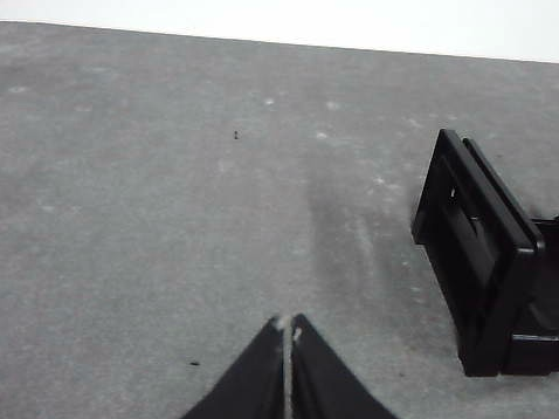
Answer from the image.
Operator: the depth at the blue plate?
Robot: no blue plate visible
